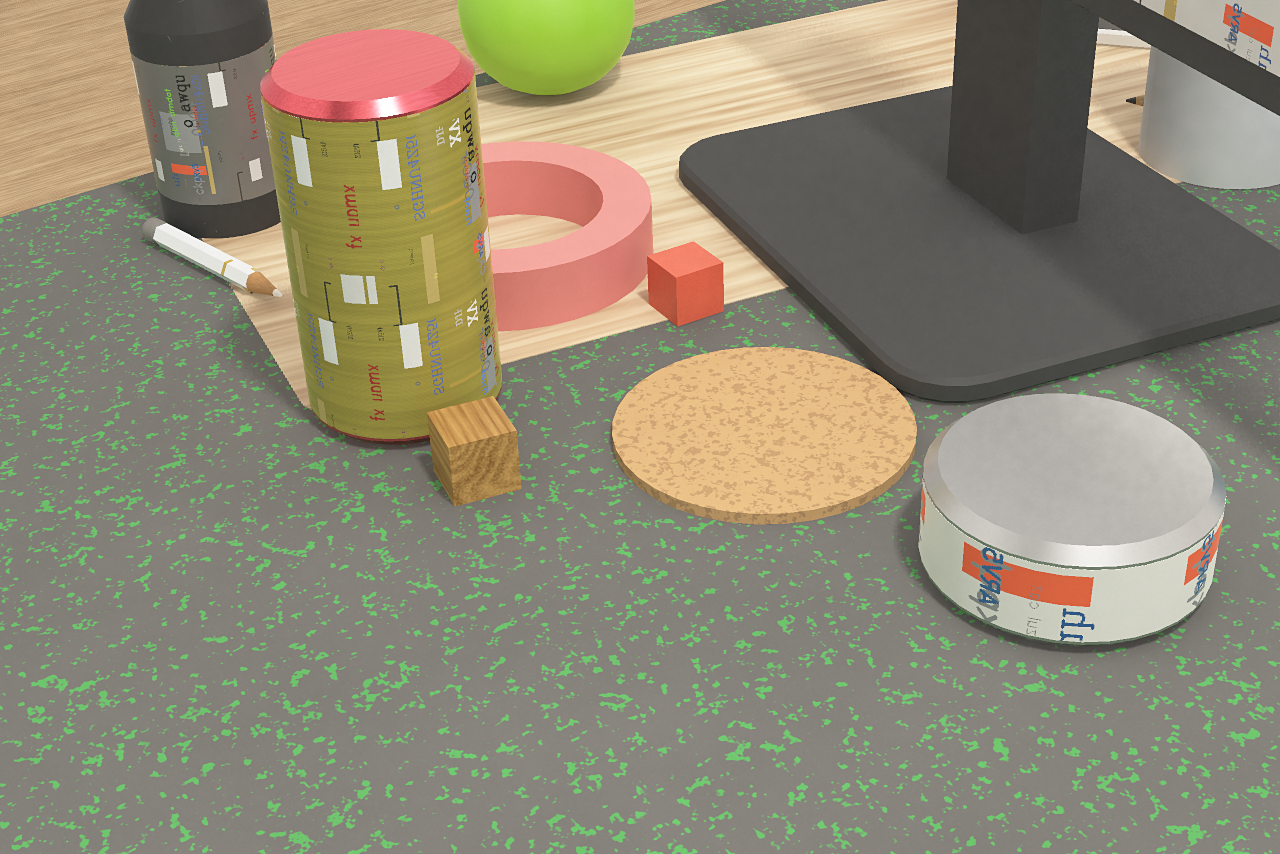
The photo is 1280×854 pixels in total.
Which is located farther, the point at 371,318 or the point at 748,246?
the point at 748,246

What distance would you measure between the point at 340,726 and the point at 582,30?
1.332ft

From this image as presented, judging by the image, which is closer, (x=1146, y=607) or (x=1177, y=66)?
(x=1146, y=607)

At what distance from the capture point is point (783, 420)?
0.607 meters

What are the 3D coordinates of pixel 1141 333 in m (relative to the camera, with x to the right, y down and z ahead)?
(0.173, -0.032, 0.634)

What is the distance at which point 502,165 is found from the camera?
2.416ft

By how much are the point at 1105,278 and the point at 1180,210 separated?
66 mm

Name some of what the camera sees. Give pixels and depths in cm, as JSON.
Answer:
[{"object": "pencil", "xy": [208, 257], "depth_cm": 71.0}, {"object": "block", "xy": [685, 283], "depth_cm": 66.1}]

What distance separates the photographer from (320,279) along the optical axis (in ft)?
1.893

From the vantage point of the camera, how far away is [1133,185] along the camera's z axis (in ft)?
2.392

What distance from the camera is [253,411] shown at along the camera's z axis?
631 millimetres

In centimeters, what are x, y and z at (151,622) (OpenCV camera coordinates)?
(-14.2, 5.7, 53.6)

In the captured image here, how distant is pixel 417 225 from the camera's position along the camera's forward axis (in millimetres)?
565

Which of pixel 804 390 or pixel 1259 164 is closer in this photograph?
pixel 804 390

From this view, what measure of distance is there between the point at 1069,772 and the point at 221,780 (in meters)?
0.220

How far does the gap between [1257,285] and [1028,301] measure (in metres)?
0.083

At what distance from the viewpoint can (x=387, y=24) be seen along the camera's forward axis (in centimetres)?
269.8

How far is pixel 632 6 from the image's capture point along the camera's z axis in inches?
32.70
